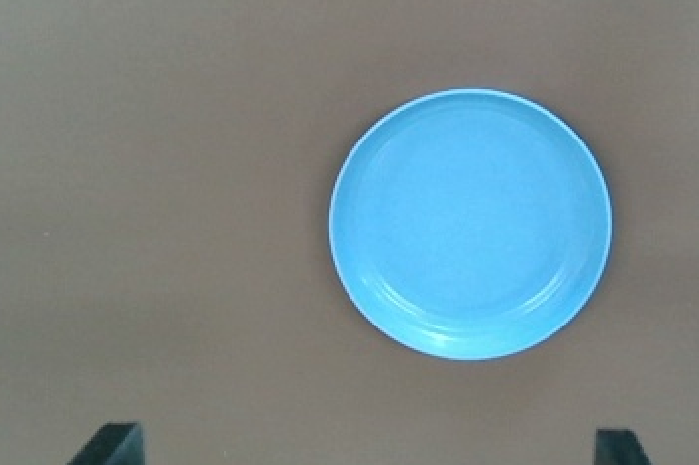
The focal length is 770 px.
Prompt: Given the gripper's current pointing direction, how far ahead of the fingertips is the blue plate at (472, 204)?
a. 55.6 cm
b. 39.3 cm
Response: b

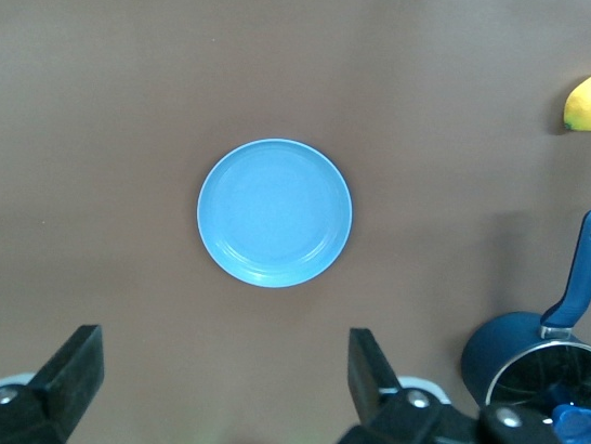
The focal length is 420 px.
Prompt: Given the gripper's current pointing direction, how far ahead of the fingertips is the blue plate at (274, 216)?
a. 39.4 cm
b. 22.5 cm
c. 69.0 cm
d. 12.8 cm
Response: a

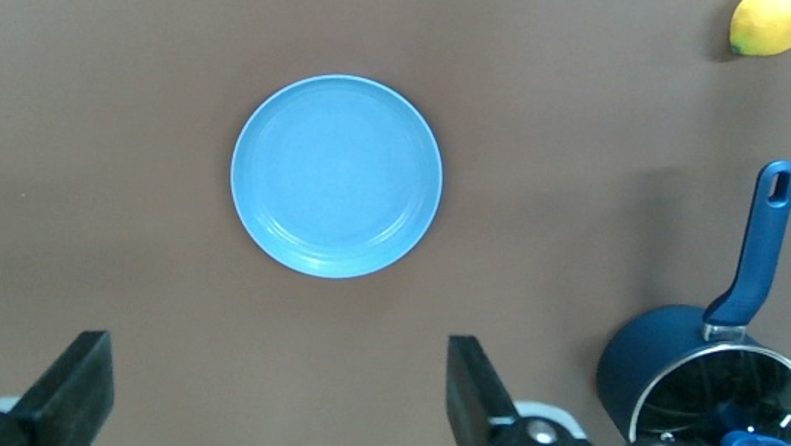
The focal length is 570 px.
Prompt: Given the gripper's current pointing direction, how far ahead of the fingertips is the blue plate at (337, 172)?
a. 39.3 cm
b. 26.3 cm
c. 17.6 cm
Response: a

